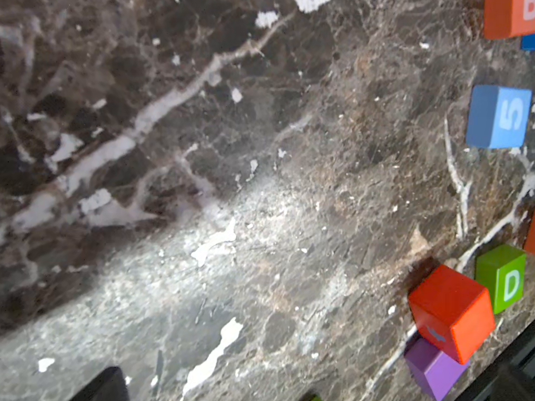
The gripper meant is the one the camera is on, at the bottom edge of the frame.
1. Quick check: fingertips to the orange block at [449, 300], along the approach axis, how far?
80 mm
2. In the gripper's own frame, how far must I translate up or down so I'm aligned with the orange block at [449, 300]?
down: 51 mm
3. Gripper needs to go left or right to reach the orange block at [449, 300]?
right
